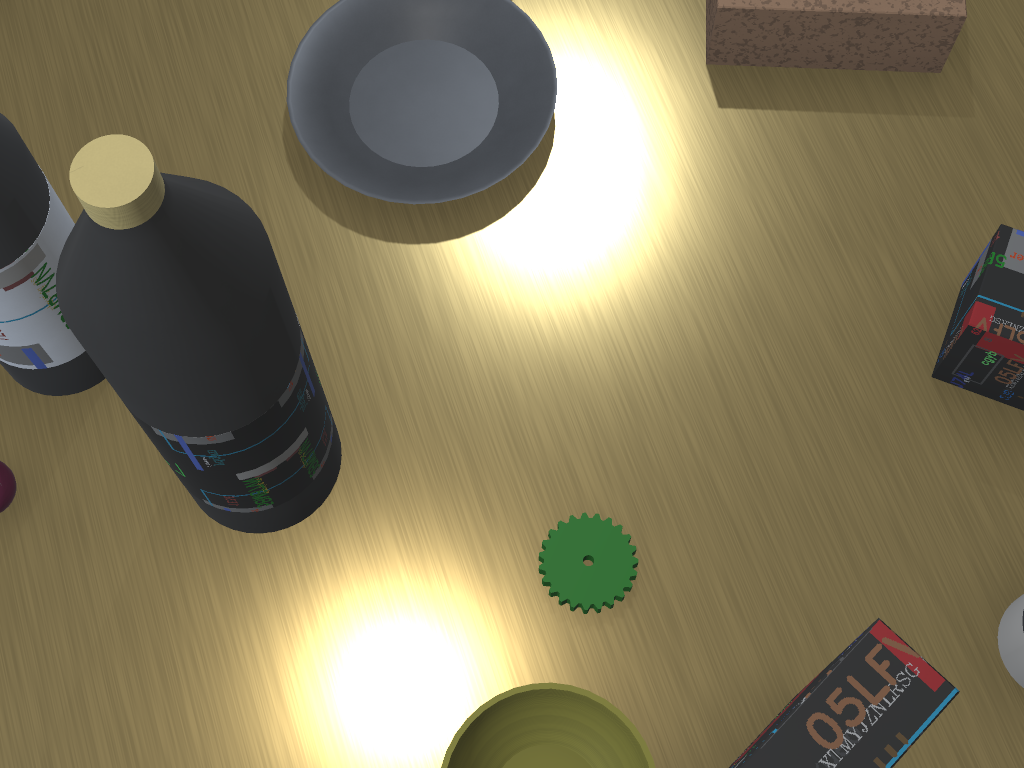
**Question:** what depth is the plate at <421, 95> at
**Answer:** 868 mm

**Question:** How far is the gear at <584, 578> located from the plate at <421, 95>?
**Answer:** 322 mm

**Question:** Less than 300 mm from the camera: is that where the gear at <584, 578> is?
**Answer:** no

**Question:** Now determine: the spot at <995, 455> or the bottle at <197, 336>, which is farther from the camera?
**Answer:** the spot at <995, 455>

